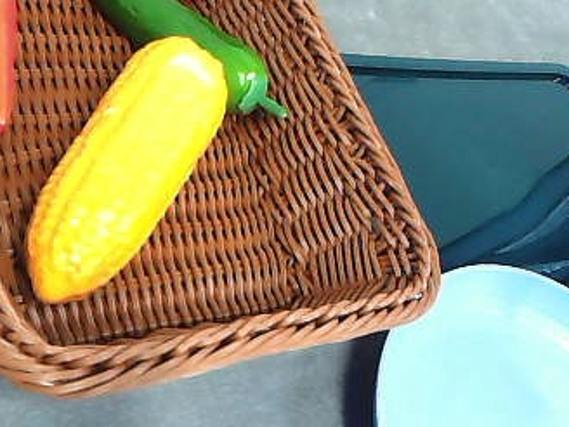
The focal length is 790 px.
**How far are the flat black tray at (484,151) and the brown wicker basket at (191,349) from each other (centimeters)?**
Close to 30.0 centimeters.

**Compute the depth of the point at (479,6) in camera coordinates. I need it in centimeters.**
Maybe 60.3 centimeters.

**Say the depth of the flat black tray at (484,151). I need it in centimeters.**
That's 50.4 centimeters.

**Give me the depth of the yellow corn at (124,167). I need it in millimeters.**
Depth: 305 millimeters.

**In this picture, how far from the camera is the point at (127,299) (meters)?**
Depth: 0.325 meters.

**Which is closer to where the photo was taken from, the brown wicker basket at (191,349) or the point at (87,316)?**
Pretty sure it's the brown wicker basket at (191,349).

